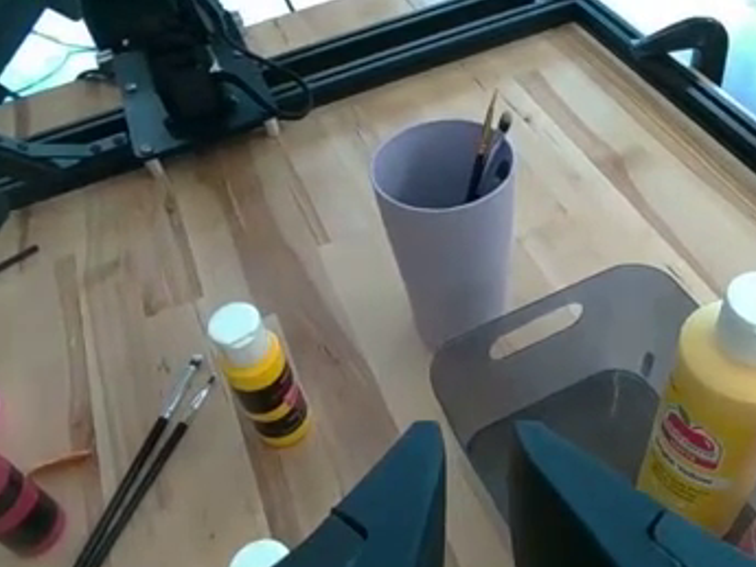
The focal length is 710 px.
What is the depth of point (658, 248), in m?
0.483
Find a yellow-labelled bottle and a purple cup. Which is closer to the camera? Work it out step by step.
Yellow-labelled bottle: pixel (746, 353), depth ≈ 24.7 cm
Purple cup: pixel (450, 233), depth ≈ 35.4 cm
Depths: 24.7 < 35.4
Closer to the camera: yellow-labelled bottle
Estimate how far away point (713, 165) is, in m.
0.528
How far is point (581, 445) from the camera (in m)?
0.396
